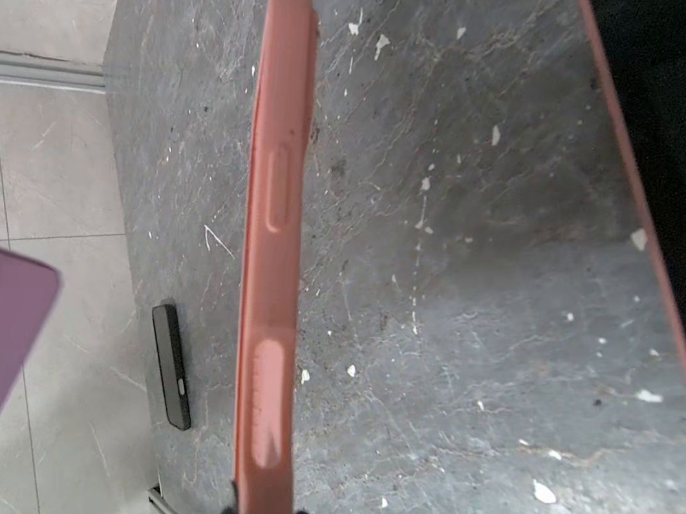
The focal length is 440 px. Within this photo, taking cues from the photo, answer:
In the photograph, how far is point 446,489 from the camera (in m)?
0.219

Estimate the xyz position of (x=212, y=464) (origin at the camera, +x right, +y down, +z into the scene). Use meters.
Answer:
(-0.148, 0.219, 0.457)

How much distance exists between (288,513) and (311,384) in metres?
0.228

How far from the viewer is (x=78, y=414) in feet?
2.168

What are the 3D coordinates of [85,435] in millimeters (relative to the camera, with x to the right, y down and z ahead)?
(-440, 287, 662)

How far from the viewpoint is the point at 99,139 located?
2.523 feet

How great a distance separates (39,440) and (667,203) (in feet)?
2.651

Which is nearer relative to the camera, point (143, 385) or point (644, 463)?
point (644, 463)

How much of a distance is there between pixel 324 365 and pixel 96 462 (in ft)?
2.023

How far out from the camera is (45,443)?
2.042ft

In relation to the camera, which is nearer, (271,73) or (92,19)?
(271,73)

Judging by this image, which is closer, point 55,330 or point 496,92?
point 496,92

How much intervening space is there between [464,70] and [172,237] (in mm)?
404

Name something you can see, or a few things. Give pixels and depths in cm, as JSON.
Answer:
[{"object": "salmon-pink phone case", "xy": [269, 298], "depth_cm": 8.4}]

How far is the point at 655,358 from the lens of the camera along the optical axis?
0.157 m

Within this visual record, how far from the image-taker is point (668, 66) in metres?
0.142

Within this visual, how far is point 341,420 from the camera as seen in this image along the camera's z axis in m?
0.276

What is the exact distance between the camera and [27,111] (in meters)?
0.699
